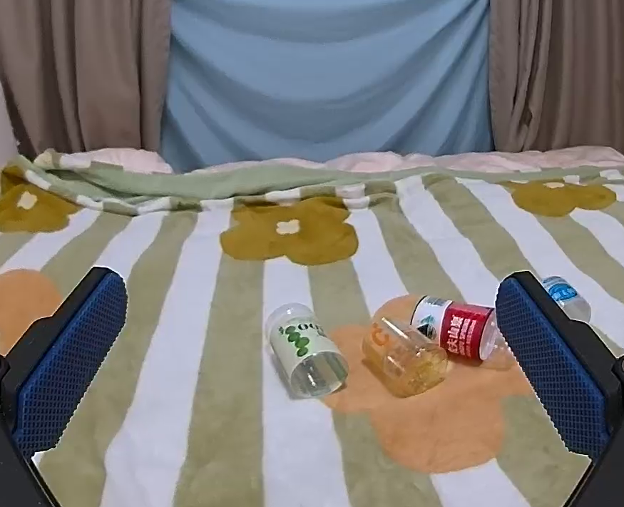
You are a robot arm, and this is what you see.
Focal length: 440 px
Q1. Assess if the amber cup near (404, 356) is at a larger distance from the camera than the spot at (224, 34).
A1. No.

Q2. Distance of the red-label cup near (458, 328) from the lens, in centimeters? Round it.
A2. 48 cm.

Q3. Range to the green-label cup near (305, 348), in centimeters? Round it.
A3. 44 cm.

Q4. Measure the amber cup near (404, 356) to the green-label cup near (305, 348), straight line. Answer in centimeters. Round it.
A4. 10 cm.

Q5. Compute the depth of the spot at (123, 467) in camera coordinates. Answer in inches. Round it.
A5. 14 in.

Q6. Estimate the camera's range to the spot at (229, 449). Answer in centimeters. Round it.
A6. 40 cm.

